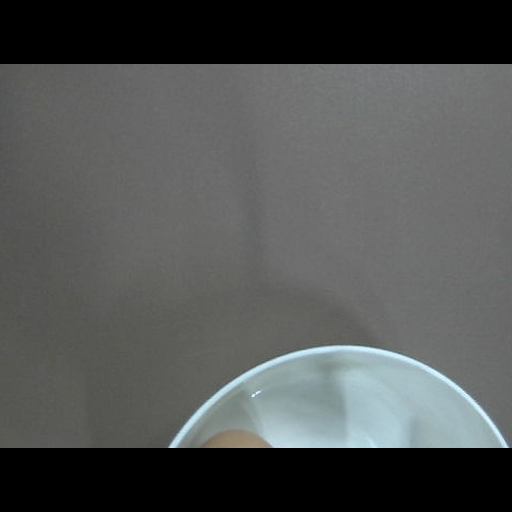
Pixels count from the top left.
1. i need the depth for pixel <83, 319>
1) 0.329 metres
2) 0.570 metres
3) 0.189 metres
3
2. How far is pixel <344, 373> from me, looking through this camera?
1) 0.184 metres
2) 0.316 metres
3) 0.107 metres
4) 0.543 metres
1
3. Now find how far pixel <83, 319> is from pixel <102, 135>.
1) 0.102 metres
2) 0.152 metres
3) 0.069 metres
3
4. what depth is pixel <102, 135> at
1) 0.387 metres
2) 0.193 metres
2
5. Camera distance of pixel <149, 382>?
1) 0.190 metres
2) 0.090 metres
1
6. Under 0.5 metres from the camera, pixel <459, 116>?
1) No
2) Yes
2
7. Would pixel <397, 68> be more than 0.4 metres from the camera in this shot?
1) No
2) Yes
1
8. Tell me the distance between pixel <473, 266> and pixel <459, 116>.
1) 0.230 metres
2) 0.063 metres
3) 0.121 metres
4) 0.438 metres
2
